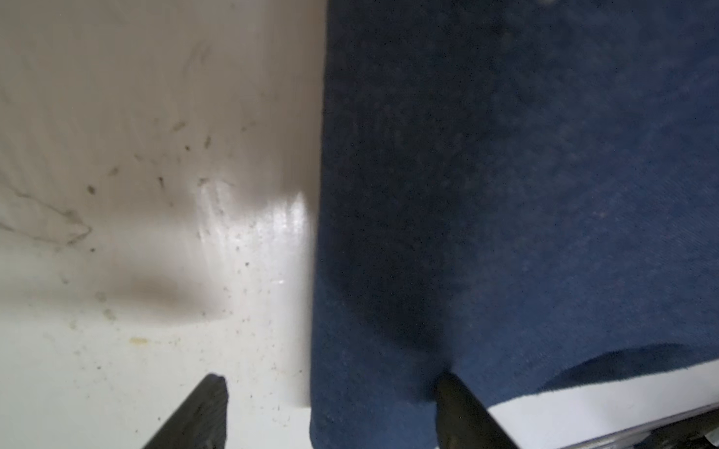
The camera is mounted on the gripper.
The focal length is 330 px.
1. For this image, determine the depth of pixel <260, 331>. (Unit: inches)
About 4.5 inches.
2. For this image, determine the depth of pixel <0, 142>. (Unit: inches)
About 2.4 inches.
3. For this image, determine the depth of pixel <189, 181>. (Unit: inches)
About 3.0 inches.
